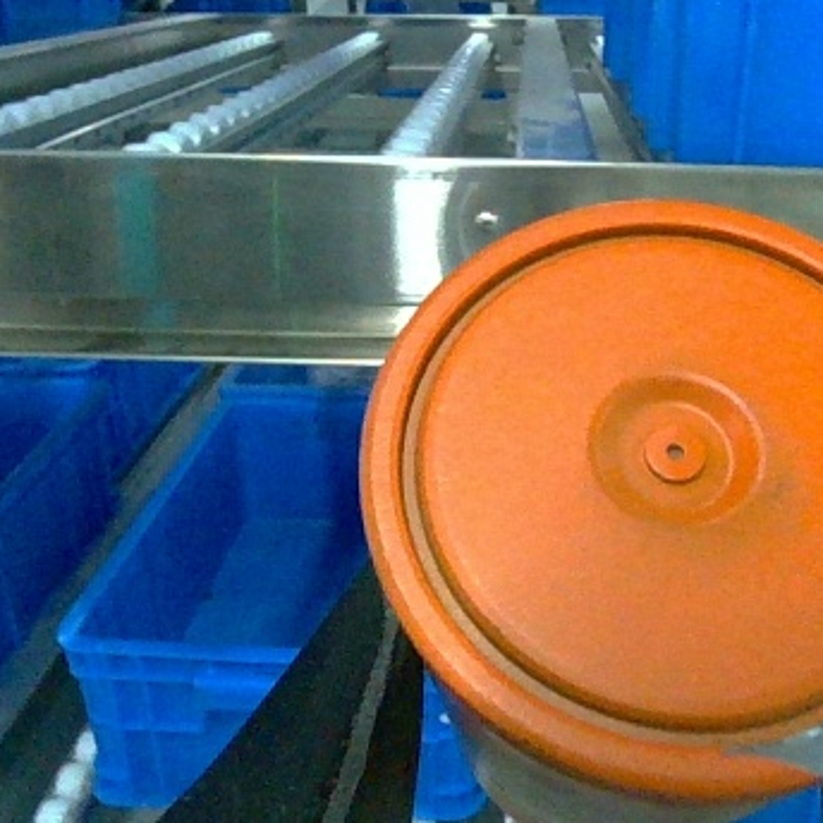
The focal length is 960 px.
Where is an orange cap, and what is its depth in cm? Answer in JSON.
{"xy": [659, 486], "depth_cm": 6.6}
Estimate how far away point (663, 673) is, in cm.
6.3
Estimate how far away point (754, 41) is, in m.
0.390
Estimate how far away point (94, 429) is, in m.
1.050
